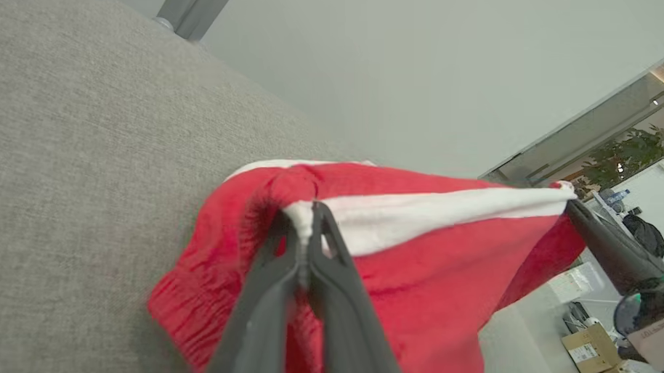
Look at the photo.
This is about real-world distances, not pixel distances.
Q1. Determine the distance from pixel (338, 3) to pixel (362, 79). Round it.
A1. 7in

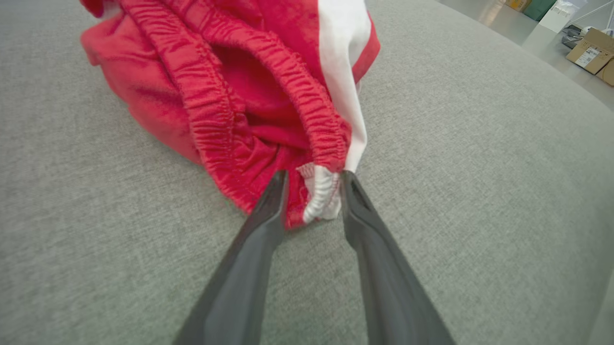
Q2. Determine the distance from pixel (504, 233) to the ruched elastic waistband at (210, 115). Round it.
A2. 7in

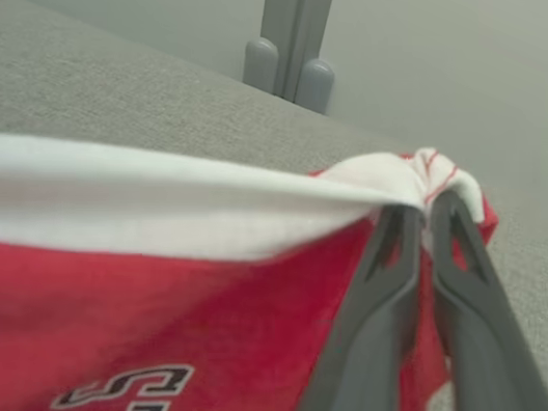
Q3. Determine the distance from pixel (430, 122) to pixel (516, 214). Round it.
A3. 13in

